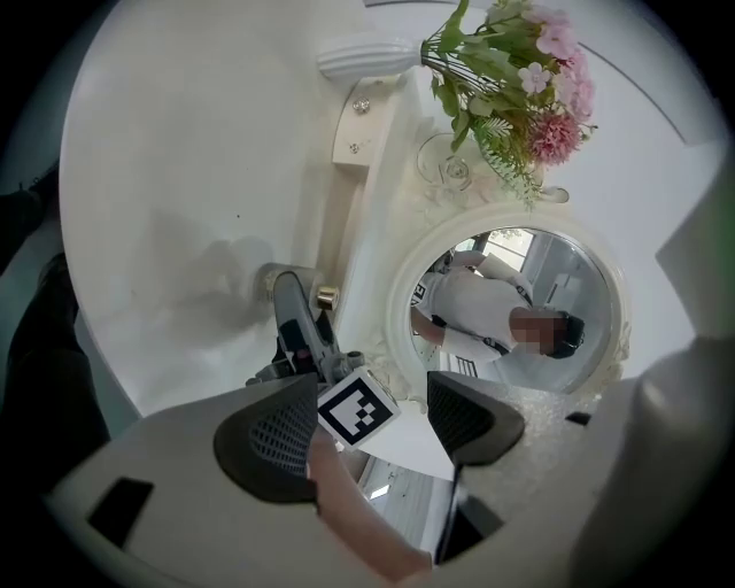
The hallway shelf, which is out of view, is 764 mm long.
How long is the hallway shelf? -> The hallway shelf is 764 mm long.
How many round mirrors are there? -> One round mirror.
What's the depth of the bottle at pixel 329,300 in this frame? -> roughly 7.8 inches
Which is closer to where the photo was taken from, the surface at 236,372 or the surface at 265,208? -> the surface at 265,208
Say the depth of the surface at 250,272. -> roughly 7.3 inches
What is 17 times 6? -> It is 102.
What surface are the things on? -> They are on a white tabletop that looks like a dressing table.
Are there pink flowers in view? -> Yes, there are pink flowers among green leaves.
